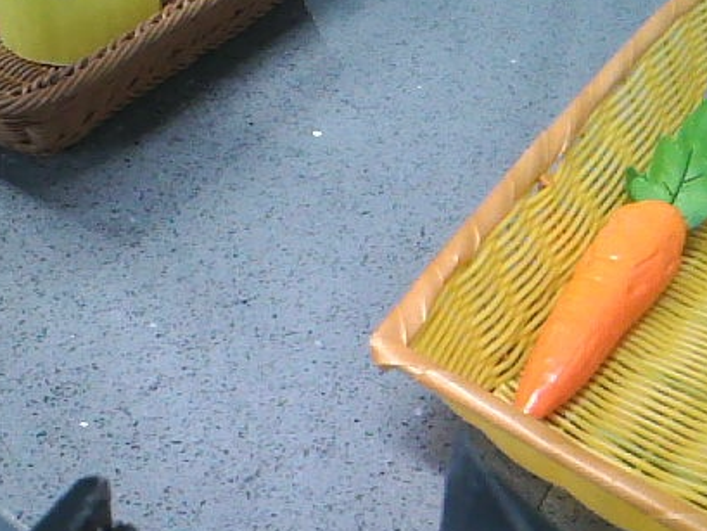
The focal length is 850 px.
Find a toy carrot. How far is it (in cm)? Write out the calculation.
Location: (630, 263)
Opposite edges: (594, 241), (666, 285)
Size in the image = √((666 - 594)² + (285 - 241)²) = 84 px
Physical size ≈ 3.7 cm
Distance from the camera = focal length · physical size / size in the image = 850 · 3.7 / 84 = 37.4 cm
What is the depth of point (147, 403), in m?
0.379
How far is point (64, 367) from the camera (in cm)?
39.3
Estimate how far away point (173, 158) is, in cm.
50.2
